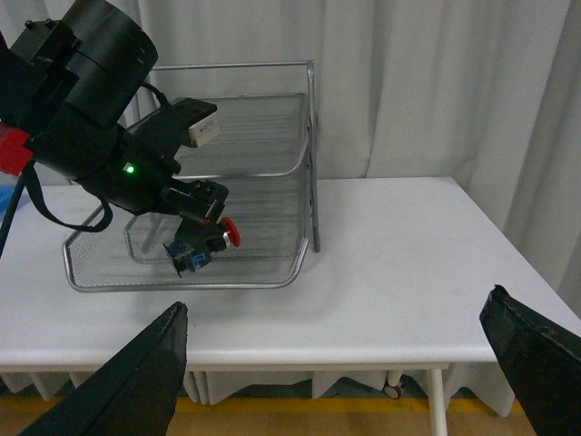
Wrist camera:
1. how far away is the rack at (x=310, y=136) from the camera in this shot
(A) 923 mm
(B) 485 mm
(B)
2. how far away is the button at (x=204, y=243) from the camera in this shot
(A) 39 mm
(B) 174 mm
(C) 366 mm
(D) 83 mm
(C)
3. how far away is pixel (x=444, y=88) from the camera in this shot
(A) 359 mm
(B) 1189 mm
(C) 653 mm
(C)
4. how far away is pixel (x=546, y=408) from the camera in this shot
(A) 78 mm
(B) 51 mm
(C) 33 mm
(A)
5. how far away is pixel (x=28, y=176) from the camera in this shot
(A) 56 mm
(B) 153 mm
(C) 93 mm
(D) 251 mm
(D)
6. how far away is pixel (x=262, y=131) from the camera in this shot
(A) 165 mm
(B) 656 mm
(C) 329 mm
(B)
